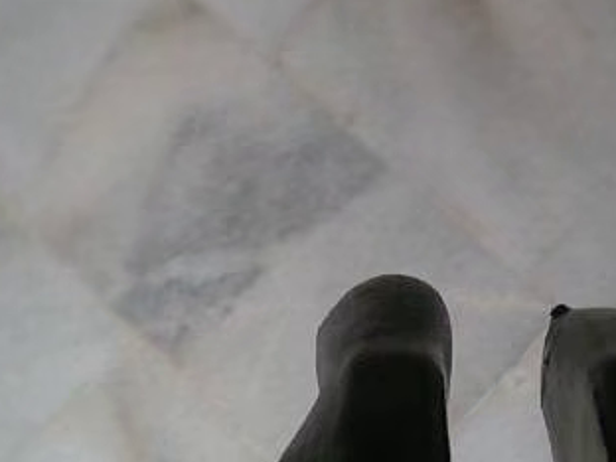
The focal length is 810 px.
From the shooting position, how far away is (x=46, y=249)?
0.75 metres

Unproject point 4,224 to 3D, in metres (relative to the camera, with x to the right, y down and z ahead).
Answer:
(-0.270, -0.006, 0.763)

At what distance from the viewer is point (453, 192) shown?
24.91 inches

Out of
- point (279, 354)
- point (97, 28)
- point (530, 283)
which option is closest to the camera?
point (530, 283)

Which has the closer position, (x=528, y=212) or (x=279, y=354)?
(x=528, y=212)

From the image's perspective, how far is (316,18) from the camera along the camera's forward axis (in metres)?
0.67

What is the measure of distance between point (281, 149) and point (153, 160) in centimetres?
11.7

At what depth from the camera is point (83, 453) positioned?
0.73m

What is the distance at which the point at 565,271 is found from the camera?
1.979 ft

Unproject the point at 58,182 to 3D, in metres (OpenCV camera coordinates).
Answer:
(-0.219, -0.043, 0.745)

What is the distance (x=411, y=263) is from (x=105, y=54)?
330 mm

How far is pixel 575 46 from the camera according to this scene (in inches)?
23.82

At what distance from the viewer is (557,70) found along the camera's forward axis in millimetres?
609

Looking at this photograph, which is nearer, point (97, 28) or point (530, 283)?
point (530, 283)

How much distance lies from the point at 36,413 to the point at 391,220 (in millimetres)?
368

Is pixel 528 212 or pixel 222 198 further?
pixel 222 198

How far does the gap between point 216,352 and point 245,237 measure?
0.332ft

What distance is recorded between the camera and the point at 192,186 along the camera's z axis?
703 millimetres

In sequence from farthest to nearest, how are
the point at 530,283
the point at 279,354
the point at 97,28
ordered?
the point at 97,28 → the point at 279,354 → the point at 530,283

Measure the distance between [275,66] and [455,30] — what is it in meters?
0.15

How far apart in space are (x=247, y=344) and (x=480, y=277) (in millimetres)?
206

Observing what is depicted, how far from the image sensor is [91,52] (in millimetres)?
737

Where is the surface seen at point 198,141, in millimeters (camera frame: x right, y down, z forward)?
(-92, -77, 702)
